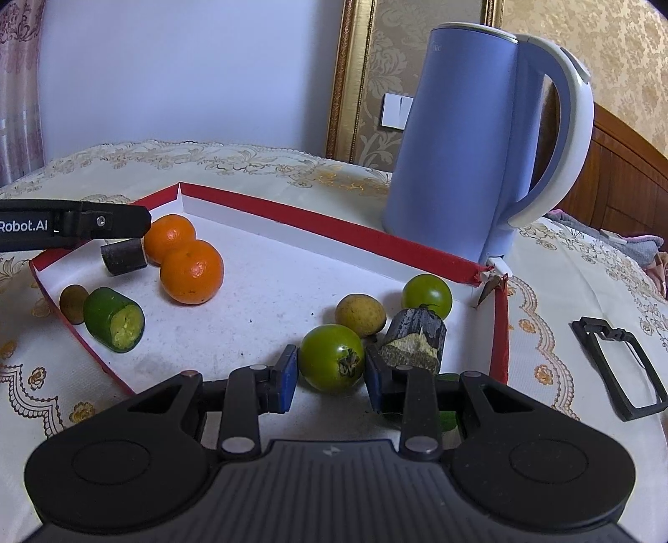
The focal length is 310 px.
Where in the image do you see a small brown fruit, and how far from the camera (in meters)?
(72, 298), 0.155 meters

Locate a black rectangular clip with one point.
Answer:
(617,367)

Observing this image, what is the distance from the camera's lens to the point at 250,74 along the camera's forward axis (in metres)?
0.745

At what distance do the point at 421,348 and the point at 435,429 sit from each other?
0.294 feet

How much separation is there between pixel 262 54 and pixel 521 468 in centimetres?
97.4

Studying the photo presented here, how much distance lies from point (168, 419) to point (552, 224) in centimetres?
61.1

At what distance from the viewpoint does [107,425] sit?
0.053 metres

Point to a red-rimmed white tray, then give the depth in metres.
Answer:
[334,234], 0.253 metres

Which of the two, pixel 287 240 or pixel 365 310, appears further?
pixel 287 240

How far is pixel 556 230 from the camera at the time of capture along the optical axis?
436 mm

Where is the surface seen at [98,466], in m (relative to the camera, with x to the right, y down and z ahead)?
(-0.045, 0.037, 0.040)

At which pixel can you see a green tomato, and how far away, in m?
(331, 354), 0.126 m

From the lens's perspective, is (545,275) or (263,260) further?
(545,275)

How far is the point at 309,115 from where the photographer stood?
812 mm

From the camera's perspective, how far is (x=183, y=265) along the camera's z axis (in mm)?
182

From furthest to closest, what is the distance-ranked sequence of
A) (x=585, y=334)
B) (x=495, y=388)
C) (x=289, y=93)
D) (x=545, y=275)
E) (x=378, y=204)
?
(x=289, y=93), (x=378, y=204), (x=545, y=275), (x=585, y=334), (x=495, y=388)

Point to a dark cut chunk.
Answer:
(417, 339)

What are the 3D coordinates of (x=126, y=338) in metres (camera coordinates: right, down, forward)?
(-0.119, 0.036, 0.153)

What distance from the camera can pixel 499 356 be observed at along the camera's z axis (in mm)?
150

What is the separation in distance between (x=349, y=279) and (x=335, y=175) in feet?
0.912

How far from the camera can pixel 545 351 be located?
19.7cm

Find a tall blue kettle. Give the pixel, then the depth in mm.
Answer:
[466,167], 236 mm

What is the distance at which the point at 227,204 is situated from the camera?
0.286 meters
